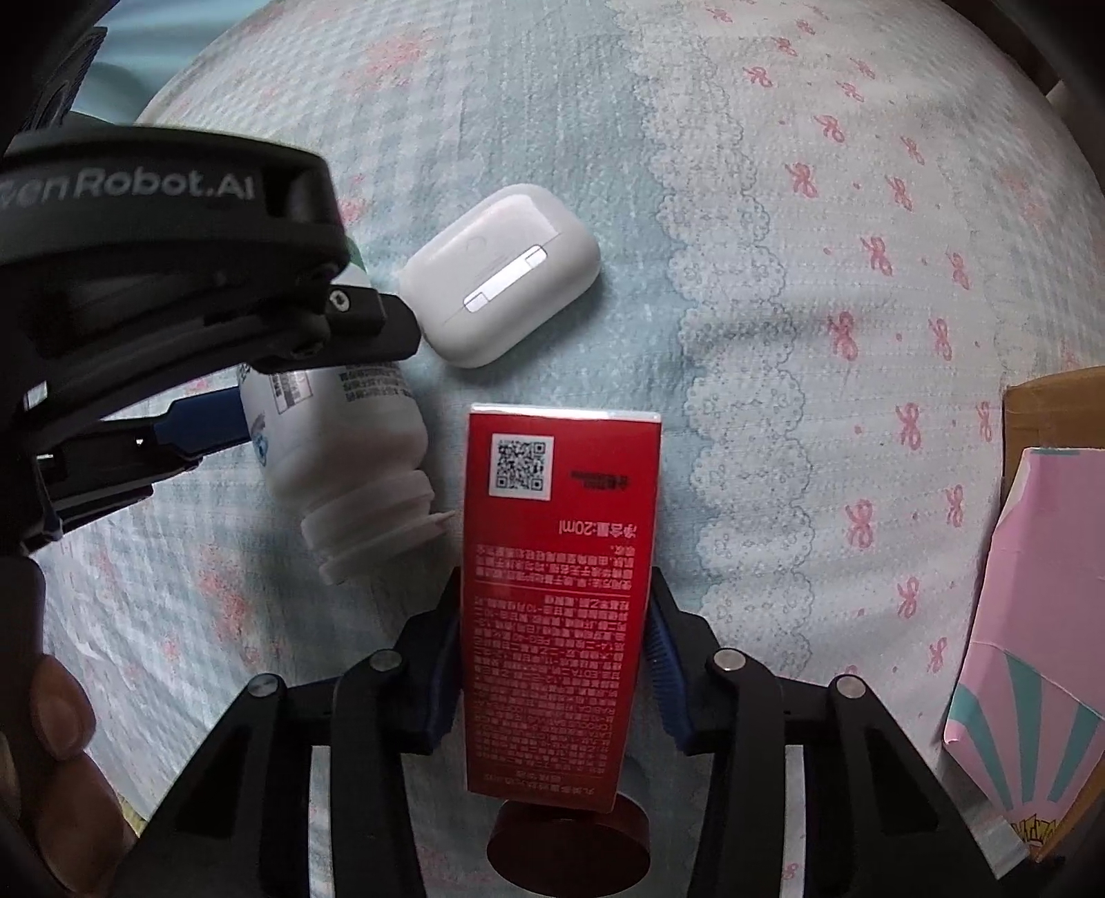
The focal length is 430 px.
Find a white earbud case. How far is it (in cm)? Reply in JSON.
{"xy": [516, 257], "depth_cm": 10.5}
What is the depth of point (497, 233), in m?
0.106
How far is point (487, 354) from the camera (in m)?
0.115
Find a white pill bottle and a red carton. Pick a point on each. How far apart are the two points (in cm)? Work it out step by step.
White pill bottle: pixel (339, 438), depth ≈ 8.8 cm
Red carton: pixel (558, 488), depth ≈ 8.6 cm
Gap across the image ≈ 5.1 cm
Depth gap = 8.8 - 8.6 = 0.2 cm
Straight-line distance = sqrt(gap across the image^2 + depth gap^2) = sqrt(5.1^2 + 0.2^2) = 5.1 cm
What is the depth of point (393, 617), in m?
0.131
